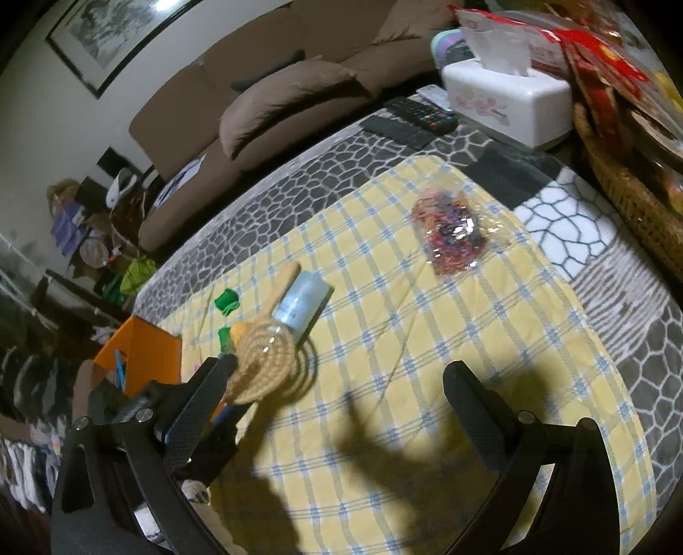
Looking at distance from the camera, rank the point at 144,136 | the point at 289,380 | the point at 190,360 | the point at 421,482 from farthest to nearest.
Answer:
the point at 144,136 → the point at 190,360 → the point at 289,380 → the point at 421,482

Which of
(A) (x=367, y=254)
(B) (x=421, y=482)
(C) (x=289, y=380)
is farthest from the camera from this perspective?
(A) (x=367, y=254)

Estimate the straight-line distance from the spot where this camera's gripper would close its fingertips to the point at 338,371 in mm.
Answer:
102

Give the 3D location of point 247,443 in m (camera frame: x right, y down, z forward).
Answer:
(-0.090, 0.164, 0.221)

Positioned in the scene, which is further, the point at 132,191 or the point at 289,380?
the point at 132,191

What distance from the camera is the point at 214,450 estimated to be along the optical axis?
186mm

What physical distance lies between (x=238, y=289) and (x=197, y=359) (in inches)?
4.58

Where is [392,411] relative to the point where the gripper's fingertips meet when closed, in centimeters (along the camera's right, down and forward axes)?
(4.3, 6.2, 5.3)

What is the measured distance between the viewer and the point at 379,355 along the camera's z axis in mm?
212

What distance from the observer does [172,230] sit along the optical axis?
94.5 centimetres

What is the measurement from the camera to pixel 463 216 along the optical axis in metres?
0.202

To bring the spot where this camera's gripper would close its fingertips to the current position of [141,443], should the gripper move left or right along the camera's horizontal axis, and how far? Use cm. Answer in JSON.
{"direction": "left", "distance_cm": 5.8}

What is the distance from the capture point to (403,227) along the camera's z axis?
267 millimetres

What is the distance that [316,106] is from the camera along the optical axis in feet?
2.445

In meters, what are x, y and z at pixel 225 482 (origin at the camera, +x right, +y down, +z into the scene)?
(-0.118, 0.215, 0.204)

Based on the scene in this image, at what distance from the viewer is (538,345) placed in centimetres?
14.9

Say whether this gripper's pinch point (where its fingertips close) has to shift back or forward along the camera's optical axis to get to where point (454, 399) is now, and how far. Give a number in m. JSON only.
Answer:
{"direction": "back", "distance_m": 0.036}

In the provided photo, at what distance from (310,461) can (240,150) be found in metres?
0.949

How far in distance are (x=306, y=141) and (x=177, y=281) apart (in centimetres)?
65.4

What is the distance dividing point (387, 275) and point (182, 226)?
1015 mm

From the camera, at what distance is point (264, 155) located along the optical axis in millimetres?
833

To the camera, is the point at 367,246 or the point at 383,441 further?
the point at 367,246

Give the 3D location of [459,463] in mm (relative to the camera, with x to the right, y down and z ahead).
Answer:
(87, 127, 137)

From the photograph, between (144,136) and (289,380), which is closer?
(289,380)

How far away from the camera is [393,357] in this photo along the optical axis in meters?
0.205

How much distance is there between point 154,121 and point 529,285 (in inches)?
69.89
